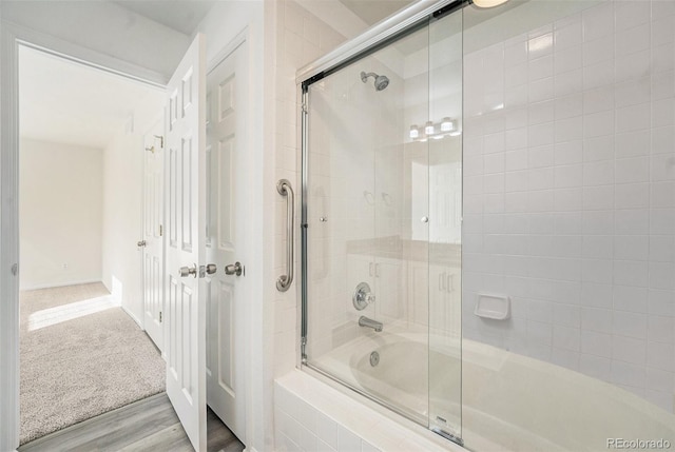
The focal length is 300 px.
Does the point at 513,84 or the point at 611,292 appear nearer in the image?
the point at 611,292

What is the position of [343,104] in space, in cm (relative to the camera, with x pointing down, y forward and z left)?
(-67, 166, -3)

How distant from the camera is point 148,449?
1.55m

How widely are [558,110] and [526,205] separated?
55 centimetres

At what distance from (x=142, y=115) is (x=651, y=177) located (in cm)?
401

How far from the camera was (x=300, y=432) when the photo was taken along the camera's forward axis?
1322 millimetres

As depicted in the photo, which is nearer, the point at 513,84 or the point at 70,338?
the point at 513,84

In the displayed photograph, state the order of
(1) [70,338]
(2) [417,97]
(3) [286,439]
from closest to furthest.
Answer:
(3) [286,439], (2) [417,97], (1) [70,338]

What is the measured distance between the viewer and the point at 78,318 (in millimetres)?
3441

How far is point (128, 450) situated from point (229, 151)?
5.39ft

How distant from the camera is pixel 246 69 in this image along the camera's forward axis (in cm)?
152

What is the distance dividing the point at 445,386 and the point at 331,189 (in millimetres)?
1089

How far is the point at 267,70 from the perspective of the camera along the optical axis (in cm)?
143

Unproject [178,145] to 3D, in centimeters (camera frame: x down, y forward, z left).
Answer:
(-45, 168, 88)

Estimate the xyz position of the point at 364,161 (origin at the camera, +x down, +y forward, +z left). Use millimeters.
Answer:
(-371, 1740, -155)

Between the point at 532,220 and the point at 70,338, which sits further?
the point at 70,338

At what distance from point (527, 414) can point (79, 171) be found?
694 centimetres

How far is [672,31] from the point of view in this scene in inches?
53.6

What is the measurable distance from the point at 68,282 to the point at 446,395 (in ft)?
21.0

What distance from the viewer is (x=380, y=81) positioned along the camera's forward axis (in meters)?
1.63

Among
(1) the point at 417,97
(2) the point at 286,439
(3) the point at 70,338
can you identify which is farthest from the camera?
(3) the point at 70,338

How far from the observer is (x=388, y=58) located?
4.86 ft

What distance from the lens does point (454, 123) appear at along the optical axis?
5.01ft
